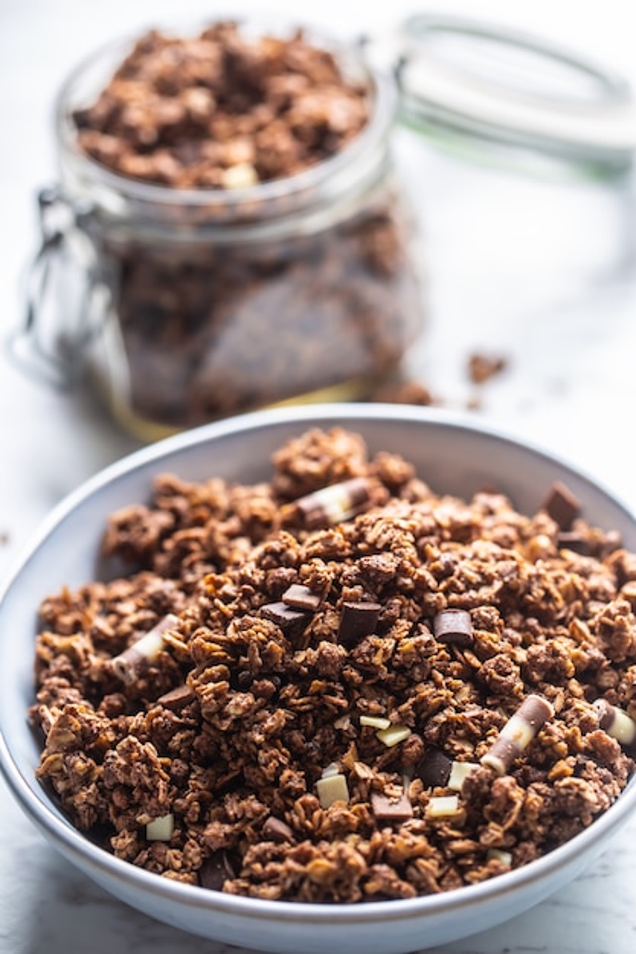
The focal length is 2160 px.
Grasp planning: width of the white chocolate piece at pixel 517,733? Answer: It measures about 0.3 in.
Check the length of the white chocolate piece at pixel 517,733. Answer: Approximately 0.8 in.
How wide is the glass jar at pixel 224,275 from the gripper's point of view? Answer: That'd be about 4.4 in.
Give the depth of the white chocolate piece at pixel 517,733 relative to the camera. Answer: Around 19.7 in.
